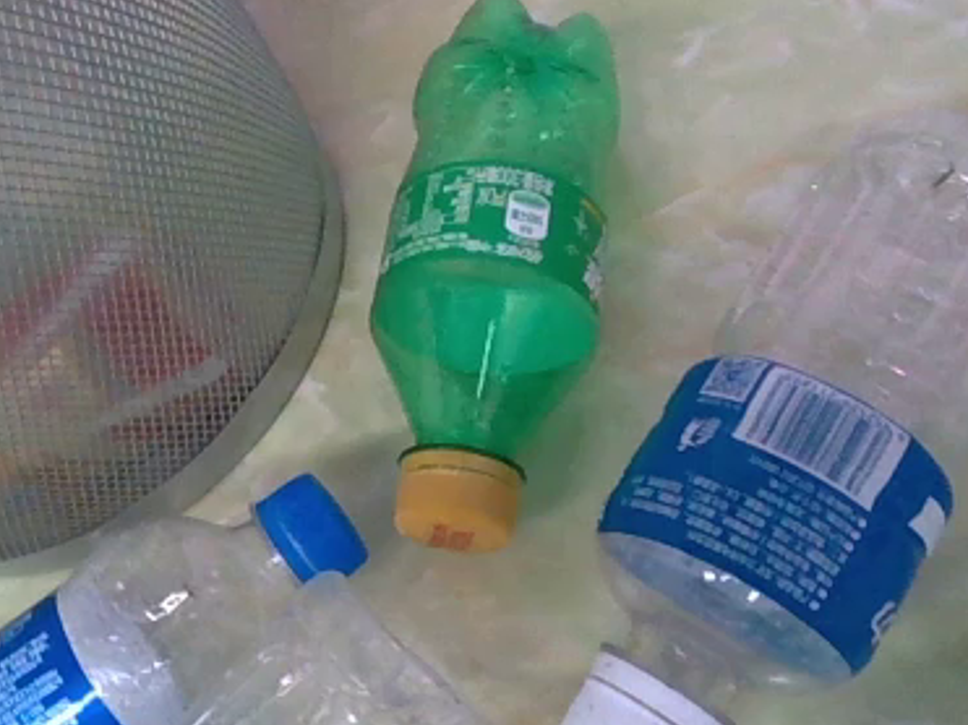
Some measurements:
- Looking at this photo's reflection in a mirror, which side of the picture is the barcode @ (825, 431) on, left or right?
- left
- If a zoomed-in crop is centered on the green bottle @ (481, 319) and I want it on the barcode @ (825, 431) instead, which way do I slide the crop, left or right?
- right
- With the camera turned upside down around its lens axis, which side of the green bottle @ (481, 319) would the blue-labelled bottle @ (773, 522) be on, right or left?
- left
- Which one would be too big for the other's tight-fitting case, the barcode @ (825, 431) or the blue-labelled bottle @ (773, 522)?
- the blue-labelled bottle
- Would a computed width ratio of the blue-labelled bottle @ (773, 522) over the barcode @ (825, 431) below one be a mistake?
- yes
